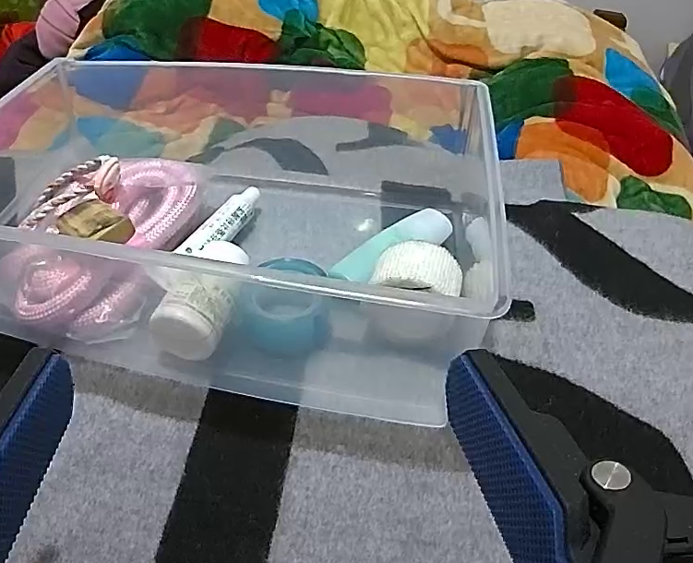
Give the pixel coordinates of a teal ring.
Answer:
[286,316]

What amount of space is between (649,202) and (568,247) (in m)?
0.339

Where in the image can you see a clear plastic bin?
[341,385]

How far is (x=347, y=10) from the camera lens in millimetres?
787

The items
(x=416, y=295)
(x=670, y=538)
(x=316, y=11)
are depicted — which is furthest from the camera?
(x=316, y=11)

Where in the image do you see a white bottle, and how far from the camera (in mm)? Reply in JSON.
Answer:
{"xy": [198, 306], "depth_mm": 187}

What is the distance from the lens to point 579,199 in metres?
0.532

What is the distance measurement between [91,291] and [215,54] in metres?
0.599

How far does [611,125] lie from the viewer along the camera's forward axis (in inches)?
23.67

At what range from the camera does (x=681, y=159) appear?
57.0 cm

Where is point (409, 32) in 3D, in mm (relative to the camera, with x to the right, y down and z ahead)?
(103, -366, 792)

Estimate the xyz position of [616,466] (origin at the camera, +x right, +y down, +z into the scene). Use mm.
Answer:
(44, 31, 82)

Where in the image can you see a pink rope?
[65, 288]

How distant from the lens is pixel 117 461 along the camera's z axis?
0.197 m

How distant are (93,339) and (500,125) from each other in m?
0.587

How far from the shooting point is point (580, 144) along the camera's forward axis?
582 millimetres

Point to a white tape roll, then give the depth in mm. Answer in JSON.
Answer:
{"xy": [420, 269], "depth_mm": 224}

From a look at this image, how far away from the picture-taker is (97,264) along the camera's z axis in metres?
0.181

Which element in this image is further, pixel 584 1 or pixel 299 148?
pixel 584 1

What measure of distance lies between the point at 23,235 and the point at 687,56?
179.7 centimetres

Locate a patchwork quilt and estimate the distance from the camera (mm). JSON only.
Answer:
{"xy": [360, 16], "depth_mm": 790}

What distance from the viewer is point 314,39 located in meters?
0.764

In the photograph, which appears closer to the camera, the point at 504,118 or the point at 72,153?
the point at 72,153
